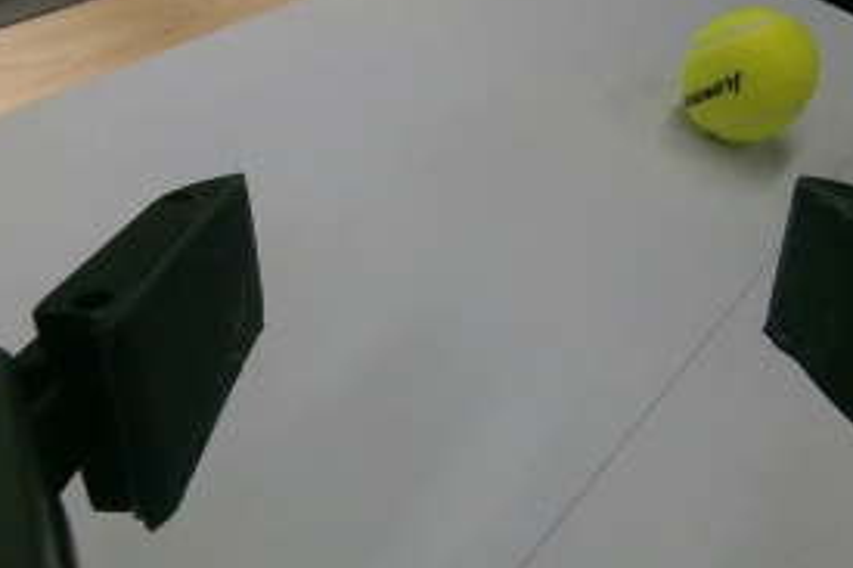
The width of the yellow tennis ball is 2.5 inches.
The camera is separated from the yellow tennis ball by 12.6 inches.
